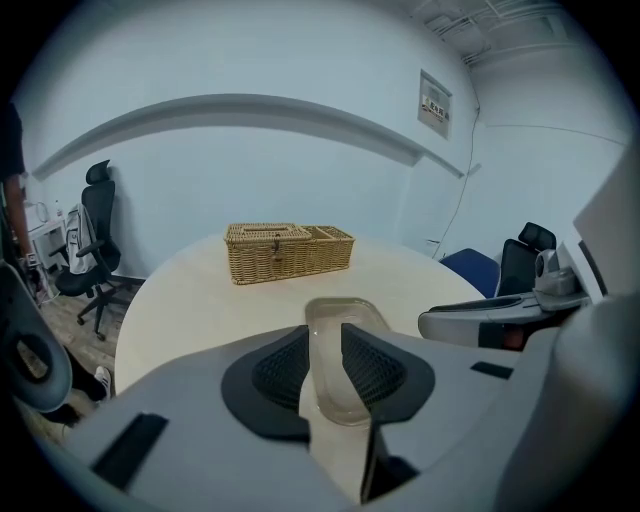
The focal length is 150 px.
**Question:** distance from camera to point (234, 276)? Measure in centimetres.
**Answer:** 28.2 cm

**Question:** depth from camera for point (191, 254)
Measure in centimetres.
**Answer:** 35.8 cm

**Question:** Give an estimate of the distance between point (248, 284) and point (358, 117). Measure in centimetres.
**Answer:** 115.6 cm

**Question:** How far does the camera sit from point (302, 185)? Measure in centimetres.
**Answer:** 101.9 cm

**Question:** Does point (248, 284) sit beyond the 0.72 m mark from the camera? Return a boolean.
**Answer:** false

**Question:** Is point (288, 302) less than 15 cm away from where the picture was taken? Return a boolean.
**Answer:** false

